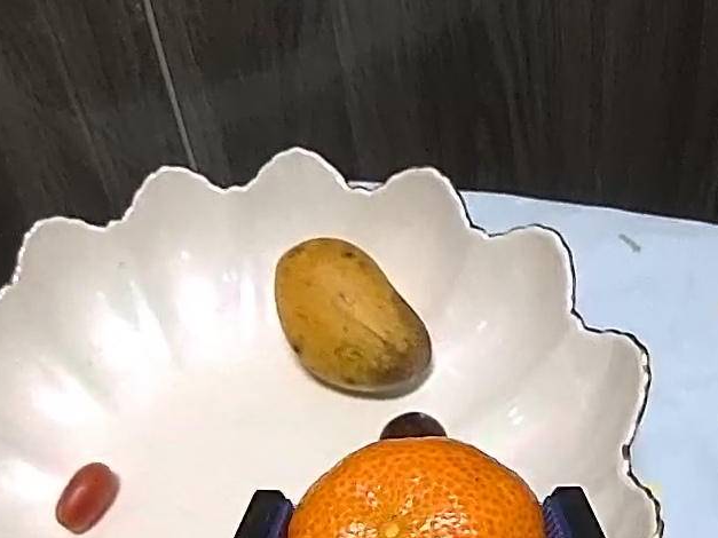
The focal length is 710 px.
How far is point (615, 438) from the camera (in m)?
0.211
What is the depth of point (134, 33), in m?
0.369
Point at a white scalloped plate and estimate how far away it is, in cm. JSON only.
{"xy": [134, 346], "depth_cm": 30.4}
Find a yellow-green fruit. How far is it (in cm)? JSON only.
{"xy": [357, 335], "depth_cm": 27.2}
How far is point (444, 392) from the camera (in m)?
0.283
